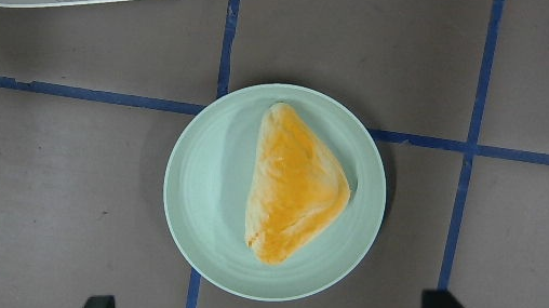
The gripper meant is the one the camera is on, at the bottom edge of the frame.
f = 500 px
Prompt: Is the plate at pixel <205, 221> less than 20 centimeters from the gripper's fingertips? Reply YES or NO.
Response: NO.

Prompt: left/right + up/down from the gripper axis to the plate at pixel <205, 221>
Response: Left 3.4 centimeters, down 6.3 centimeters.

